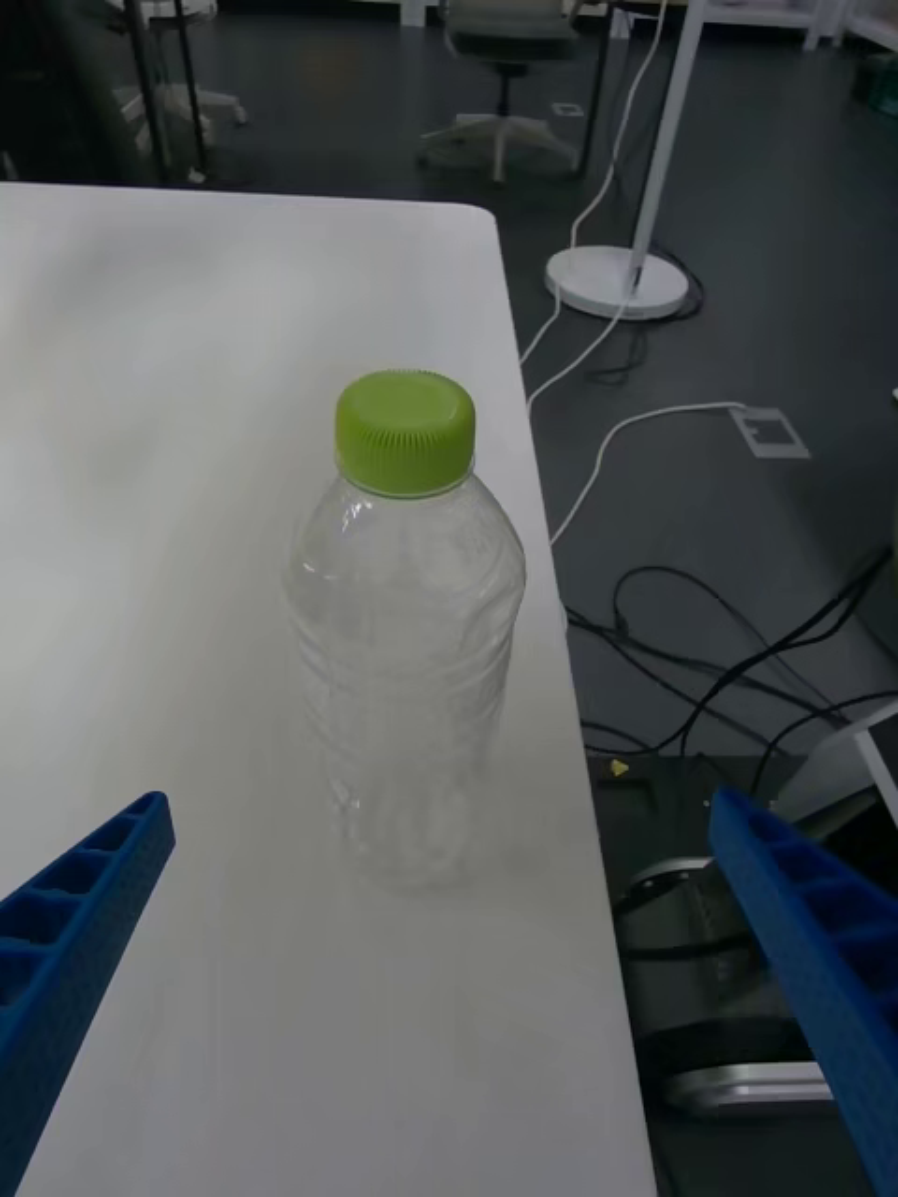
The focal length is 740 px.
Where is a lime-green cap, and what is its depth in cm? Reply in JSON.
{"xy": [401, 434], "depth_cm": 15.3}
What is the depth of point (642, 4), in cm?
213.3
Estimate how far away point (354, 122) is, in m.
3.541
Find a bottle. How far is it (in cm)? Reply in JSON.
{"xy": [406, 595], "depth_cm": 17.4}
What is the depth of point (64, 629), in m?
0.374
